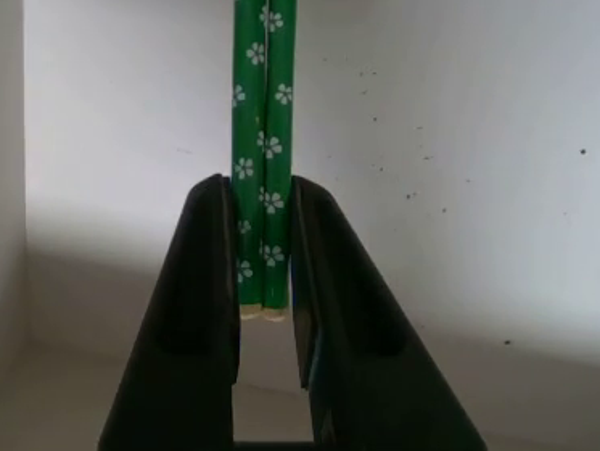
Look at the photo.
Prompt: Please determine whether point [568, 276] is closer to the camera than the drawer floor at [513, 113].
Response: No.

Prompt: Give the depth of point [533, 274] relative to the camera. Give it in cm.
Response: 23.7 cm or so.

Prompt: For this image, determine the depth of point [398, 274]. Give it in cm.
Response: That's 23.6 cm.

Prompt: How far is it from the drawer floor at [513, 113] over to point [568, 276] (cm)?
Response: 7.7 cm or so.

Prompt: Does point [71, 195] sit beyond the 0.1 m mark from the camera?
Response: Yes.

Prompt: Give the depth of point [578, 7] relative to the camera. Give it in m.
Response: Estimated at 0.188 m.

